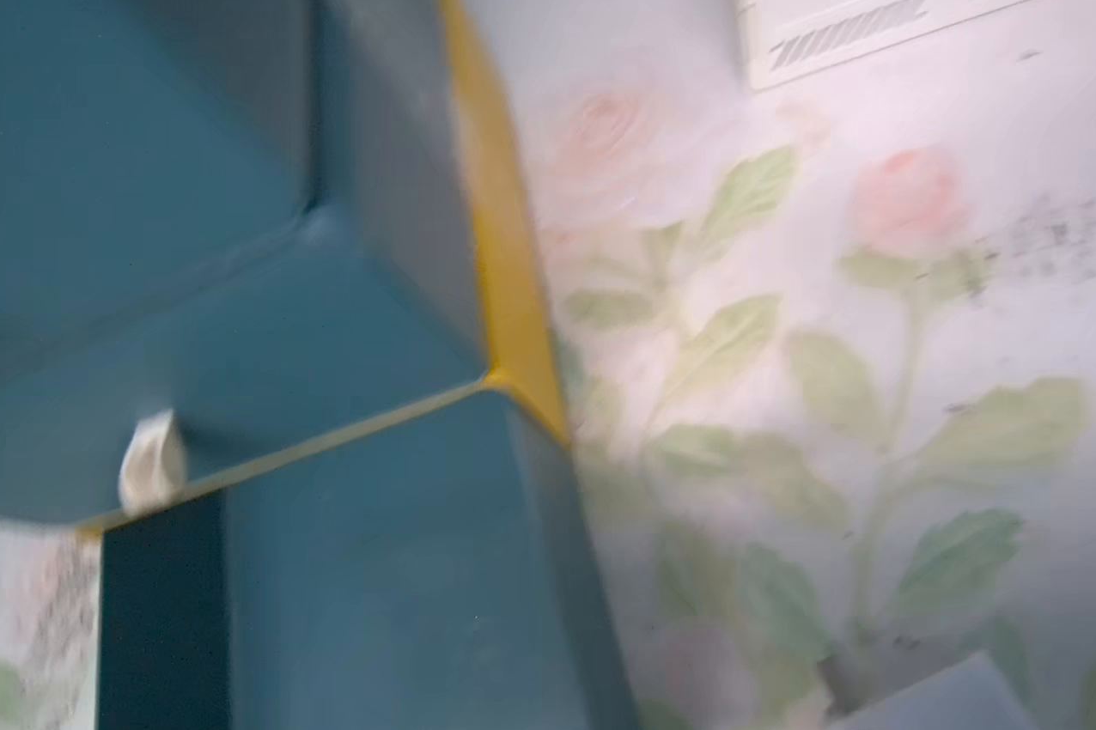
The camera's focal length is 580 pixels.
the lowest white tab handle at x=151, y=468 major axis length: 2.6cm
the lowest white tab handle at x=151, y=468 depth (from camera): 16.3cm
